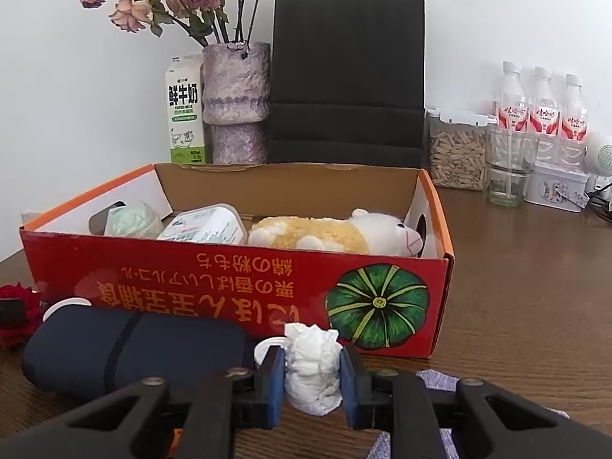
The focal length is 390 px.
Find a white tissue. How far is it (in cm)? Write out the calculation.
Pixel: (312, 351)
Opposite edges: (313, 325), (313, 415)
Size in the image = 415 − 325 = 90 px
Physical size ≈ 3.3 cm
Distance from the camera = focal length × physical size ÷ size in the image = 390 × 3.3 ÷ 90 = 14.3 cm
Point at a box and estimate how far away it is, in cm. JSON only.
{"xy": [263, 290], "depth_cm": 23.0}
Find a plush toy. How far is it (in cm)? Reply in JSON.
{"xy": [368, 232], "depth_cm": 28.6}
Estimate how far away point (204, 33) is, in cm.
58.4
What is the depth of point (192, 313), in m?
0.251
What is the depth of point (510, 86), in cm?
56.3
